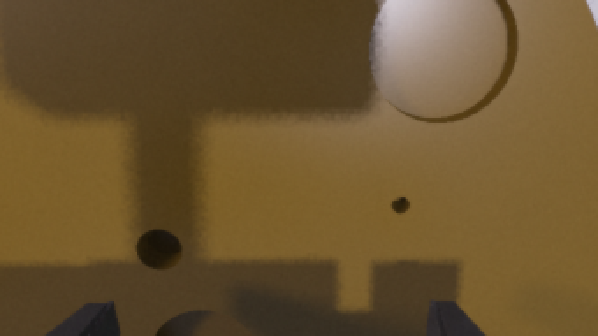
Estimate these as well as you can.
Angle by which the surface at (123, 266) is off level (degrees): 0 deg
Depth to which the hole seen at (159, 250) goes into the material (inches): 0.4 inches
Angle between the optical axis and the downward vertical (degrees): 19 deg
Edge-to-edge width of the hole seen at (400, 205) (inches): 0.2 inches
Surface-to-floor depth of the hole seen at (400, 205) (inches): 0.3 inches
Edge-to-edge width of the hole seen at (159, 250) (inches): 0.5 inches
